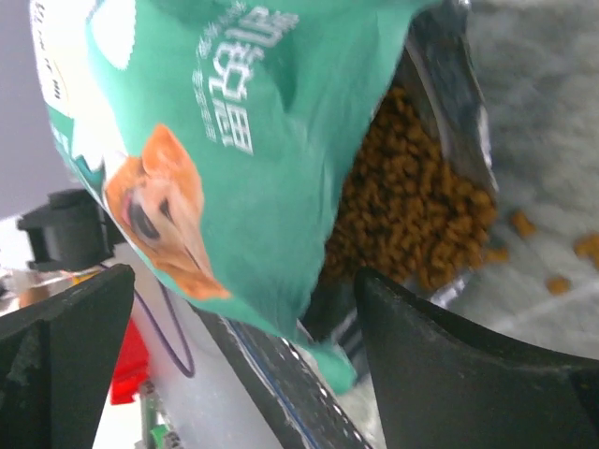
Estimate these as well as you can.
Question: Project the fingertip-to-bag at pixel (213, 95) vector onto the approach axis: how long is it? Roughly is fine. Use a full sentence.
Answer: In the gripper's forward direction, the gap from the tips to the bag measures 2 in.

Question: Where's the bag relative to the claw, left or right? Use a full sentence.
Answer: To reach the bag, the hand has to go left.

